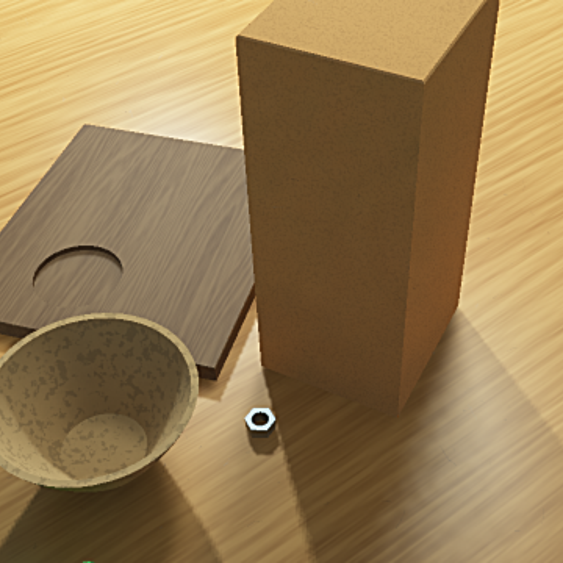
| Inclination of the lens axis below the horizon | 44° |
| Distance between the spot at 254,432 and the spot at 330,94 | 18 cm |
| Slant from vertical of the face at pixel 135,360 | 31° |
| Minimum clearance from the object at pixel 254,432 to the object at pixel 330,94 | 3 cm |
